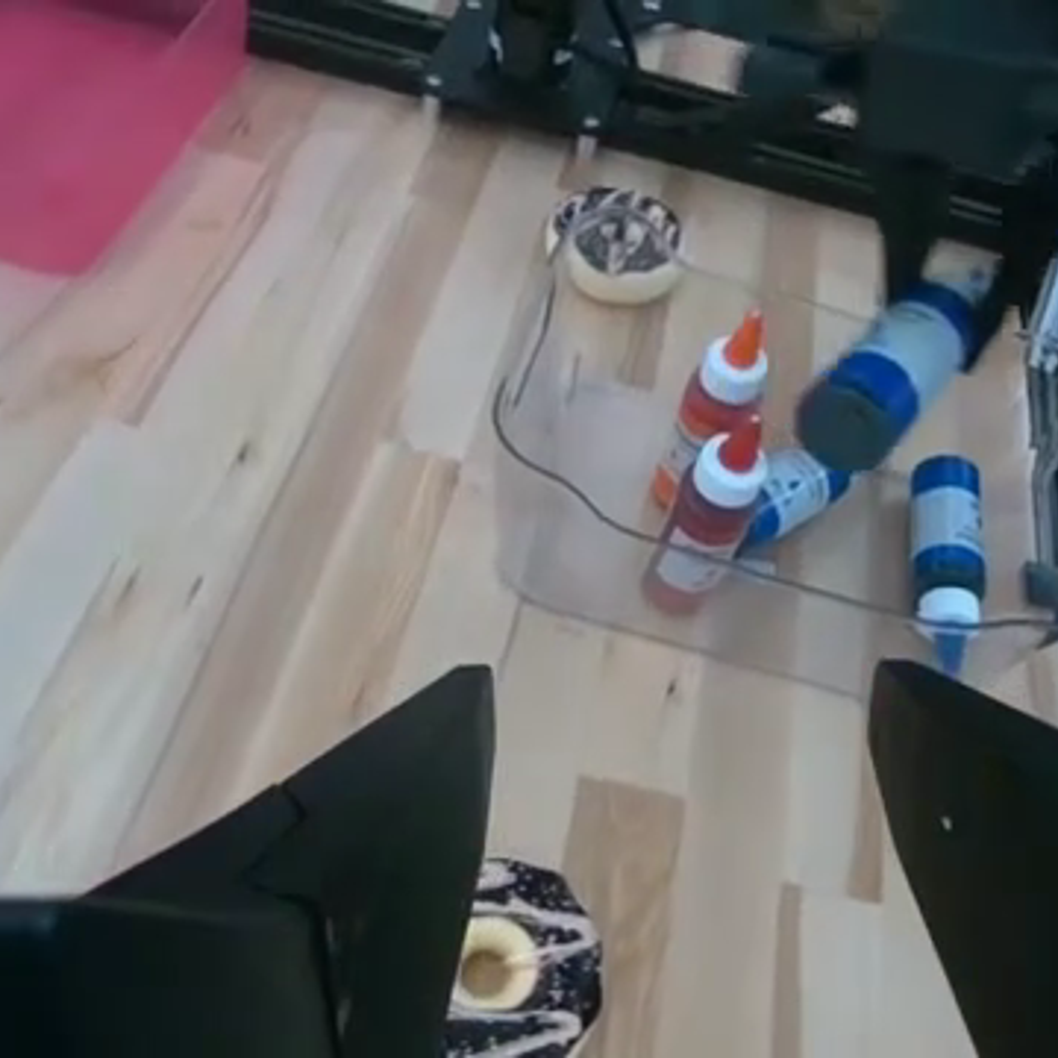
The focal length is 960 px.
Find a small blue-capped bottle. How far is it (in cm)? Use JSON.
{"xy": [944, 480], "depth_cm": 48.6}
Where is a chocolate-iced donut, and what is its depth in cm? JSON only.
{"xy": [624, 251], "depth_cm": 55.6}
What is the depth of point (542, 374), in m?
0.527
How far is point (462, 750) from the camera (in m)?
0.087
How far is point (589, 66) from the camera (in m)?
0.658
